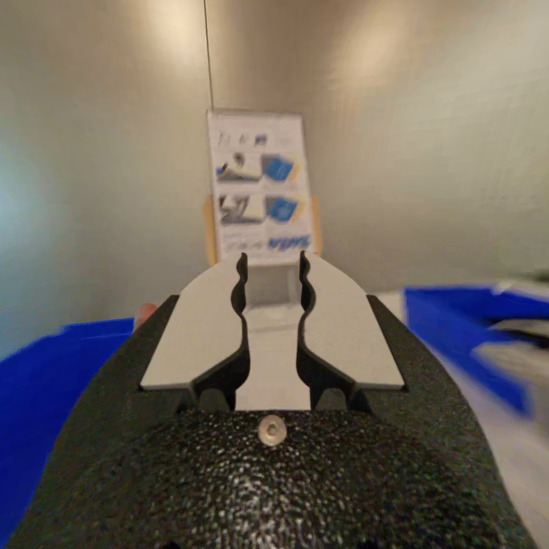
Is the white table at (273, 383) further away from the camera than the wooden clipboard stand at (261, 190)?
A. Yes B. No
B
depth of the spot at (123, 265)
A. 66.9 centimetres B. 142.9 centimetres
A
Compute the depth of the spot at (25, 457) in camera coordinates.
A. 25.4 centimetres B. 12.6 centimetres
A
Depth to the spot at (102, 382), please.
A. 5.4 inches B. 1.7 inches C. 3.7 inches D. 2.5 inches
D
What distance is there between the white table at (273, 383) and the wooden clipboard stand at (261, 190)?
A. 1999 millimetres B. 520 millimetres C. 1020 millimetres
B
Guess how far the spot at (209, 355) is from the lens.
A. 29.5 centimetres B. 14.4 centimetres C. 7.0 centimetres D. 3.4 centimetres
C
